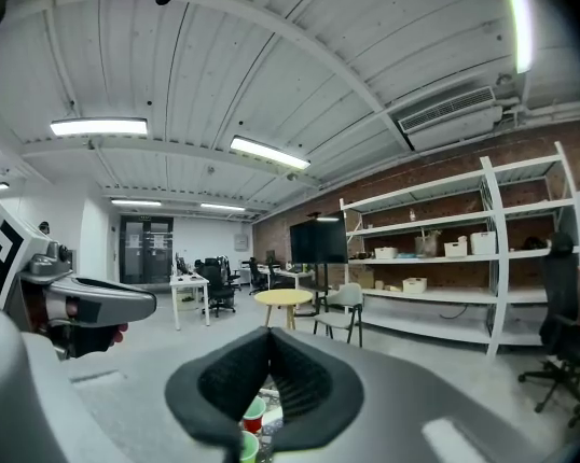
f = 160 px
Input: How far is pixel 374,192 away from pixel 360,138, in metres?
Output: It comes to 0.955 metres.
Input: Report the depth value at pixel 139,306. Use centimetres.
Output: Pixel 139,306 sits about 10.7 centimetres away.
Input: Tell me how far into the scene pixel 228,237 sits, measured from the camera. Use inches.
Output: 221.5 inches or so.
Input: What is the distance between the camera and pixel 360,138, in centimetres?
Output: It's 240.4 centimetres away.
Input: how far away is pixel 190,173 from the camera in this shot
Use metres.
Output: 3.009 metres, roughly.
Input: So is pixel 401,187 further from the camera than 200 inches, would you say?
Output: No.
